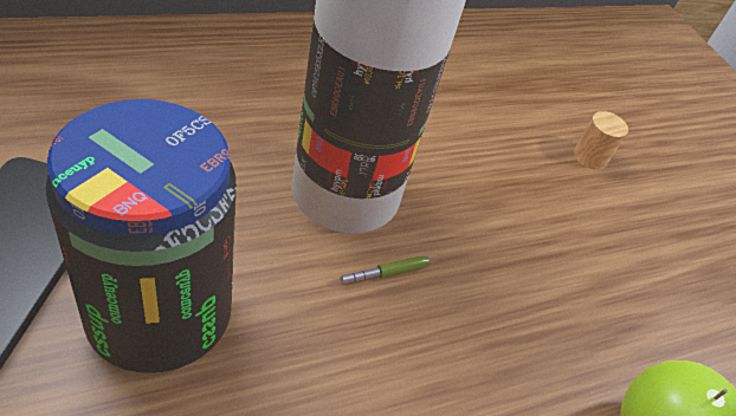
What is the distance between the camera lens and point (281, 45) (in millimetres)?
635

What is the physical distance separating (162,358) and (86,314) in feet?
0.160

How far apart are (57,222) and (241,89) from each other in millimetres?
296

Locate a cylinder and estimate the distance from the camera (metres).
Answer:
(600, 140), 0.574 metres

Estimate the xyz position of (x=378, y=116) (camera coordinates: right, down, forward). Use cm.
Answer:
(0.7, -5.8, 40.9)

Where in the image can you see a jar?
(146, 231)

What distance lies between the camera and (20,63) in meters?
0.555

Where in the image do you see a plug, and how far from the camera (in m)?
(387, 270), 0.470 m

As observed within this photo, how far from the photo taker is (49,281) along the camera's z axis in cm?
42.0

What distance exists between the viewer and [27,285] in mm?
416

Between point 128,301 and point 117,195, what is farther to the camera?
point 128,301

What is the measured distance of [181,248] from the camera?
31.5 centimetres

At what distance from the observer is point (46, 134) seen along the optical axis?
0.510 m

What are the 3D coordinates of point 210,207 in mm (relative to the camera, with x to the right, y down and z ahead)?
(-75, 0, 316)

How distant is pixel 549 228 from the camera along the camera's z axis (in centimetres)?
53.8

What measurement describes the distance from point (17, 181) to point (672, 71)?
26.49 inches

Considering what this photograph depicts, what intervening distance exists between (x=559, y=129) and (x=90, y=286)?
455 millimetres

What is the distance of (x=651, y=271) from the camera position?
0.527 meters
